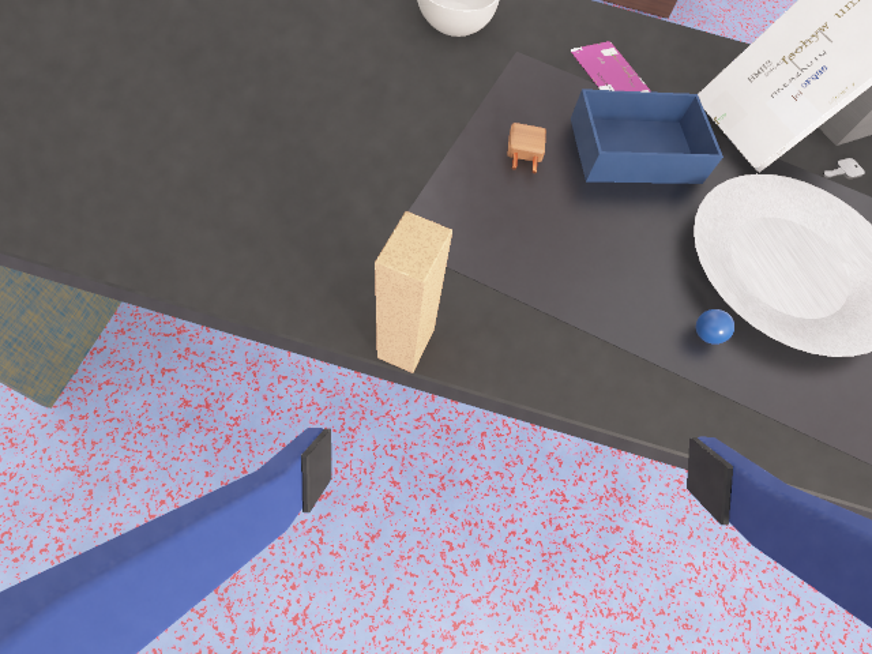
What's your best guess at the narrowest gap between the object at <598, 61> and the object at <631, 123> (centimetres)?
about 2.6 centimeters
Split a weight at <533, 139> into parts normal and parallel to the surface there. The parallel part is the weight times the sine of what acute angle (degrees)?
about 0 deg
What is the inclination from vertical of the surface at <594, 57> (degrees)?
about 90 deg
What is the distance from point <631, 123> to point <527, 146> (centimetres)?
about 12.9 centimeters
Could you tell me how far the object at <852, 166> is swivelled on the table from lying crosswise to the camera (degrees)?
about 20 deg
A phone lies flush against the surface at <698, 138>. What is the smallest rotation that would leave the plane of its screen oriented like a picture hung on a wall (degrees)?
about 0 deg
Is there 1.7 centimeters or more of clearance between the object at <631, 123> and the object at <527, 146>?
yes
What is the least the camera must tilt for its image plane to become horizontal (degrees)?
about 27 deg
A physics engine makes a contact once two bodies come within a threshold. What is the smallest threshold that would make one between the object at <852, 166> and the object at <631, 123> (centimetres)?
about 13.6 centimeters
